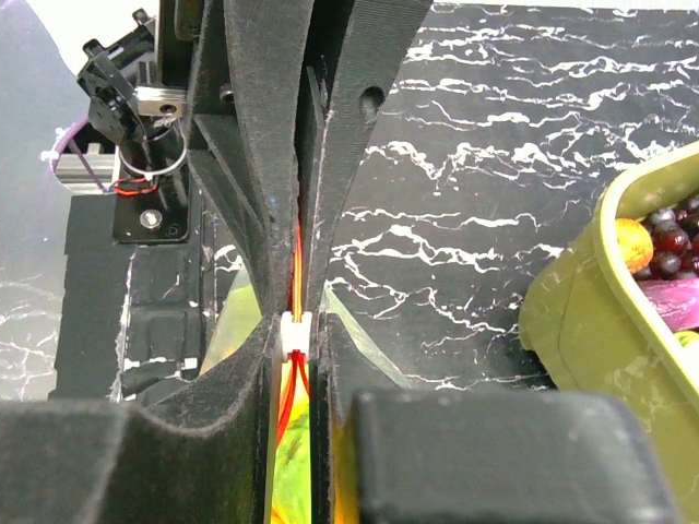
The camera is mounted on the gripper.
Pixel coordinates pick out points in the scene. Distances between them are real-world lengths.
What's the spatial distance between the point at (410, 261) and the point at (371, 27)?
About 358 millimetres, straight-line.
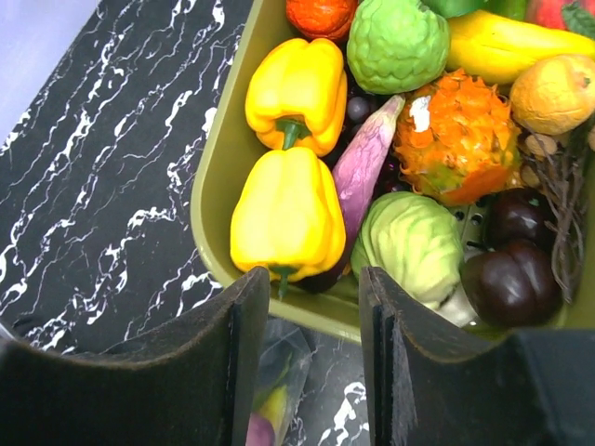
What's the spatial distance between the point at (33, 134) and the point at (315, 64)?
About 468 millimetres, straight-line.
